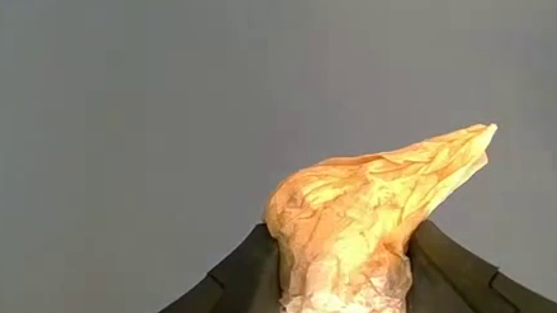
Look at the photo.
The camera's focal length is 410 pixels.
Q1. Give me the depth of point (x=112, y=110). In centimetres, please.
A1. 33.1 centimetres

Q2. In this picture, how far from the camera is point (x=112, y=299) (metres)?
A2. 0.275 metres

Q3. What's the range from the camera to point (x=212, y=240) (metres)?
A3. 0.282 metres

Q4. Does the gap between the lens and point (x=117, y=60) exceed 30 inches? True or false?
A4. false

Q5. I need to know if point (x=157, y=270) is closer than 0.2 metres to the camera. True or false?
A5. false

